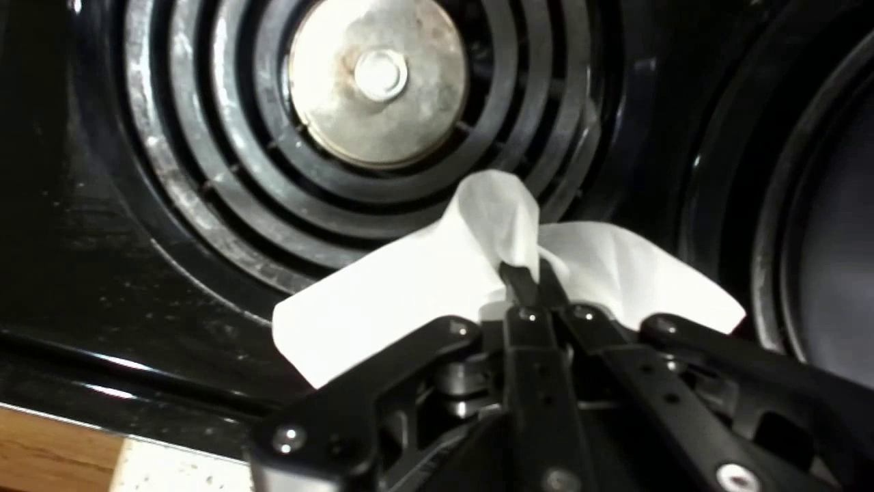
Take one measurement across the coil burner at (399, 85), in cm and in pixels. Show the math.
Actual size ~ 5.6 cm
Endpoints: (288, 85), (468, 85)
Size in the image = 468 - 288 = 180 px
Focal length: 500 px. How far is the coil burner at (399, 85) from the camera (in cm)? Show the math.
Distance = focal length * actual size / size in the image = 500 * 5.6 / 180 = 15.6 cm
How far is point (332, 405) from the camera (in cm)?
9.3
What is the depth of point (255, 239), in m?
0.162
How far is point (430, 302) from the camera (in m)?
0.169
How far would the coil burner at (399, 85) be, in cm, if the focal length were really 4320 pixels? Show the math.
Distance = focal length * actual size / size in the image = 4320 * 5.6 / 180 = 134.4 cm
